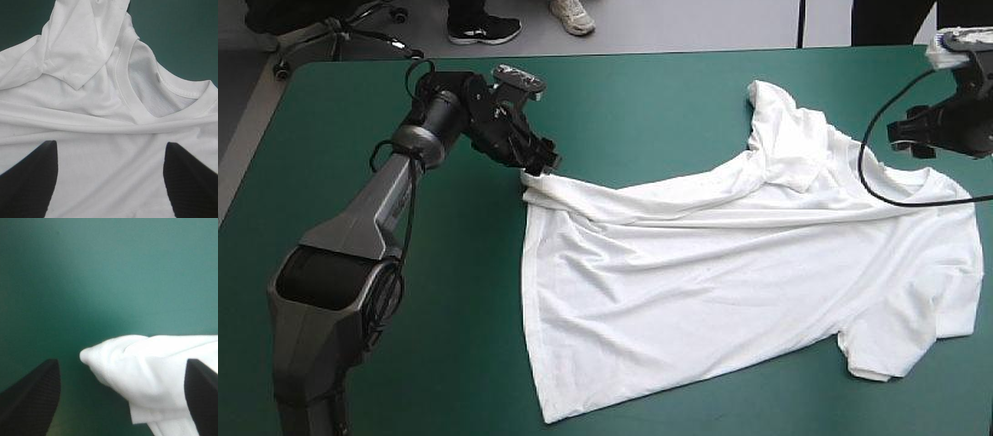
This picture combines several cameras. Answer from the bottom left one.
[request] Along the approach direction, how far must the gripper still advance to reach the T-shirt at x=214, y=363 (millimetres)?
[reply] 46
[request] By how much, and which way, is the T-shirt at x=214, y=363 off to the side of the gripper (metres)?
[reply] right by 0.069
